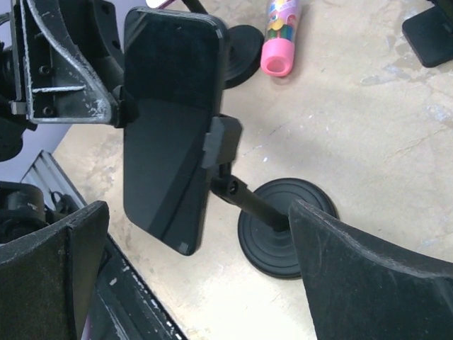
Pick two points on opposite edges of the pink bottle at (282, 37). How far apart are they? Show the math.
Physical size ≈ 3.8 cm
Opposite edges: (266, 35), (295, 39)
Size in pixels = √((295 − 266)² + (39 − 35)²) = 29 px
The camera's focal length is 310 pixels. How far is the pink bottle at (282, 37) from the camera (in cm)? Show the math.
Distance = focal length × physical size / size in pixels = 310 × 3.8 / 29 = 40.6 cm
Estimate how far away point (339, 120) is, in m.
0.357
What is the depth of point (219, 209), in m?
0.403
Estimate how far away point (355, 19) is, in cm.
39.4
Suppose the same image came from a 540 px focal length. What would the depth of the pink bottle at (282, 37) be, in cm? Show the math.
Distance = focal length × physical size / size in pixels = 540 × 3.8 / 29 = 70.8 cm
